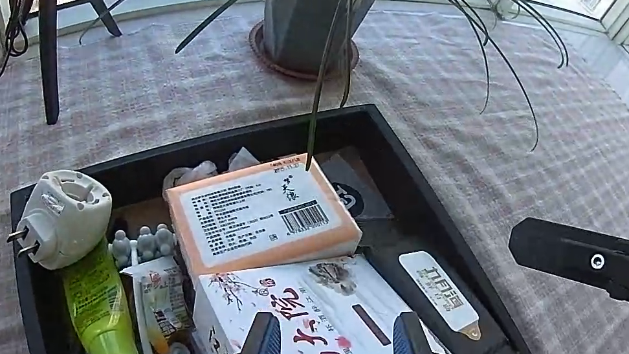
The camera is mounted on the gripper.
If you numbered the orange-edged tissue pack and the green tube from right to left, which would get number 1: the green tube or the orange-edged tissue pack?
The orange-edged tissue pack
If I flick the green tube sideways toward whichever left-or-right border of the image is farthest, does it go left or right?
Right
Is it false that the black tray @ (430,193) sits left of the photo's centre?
Yes
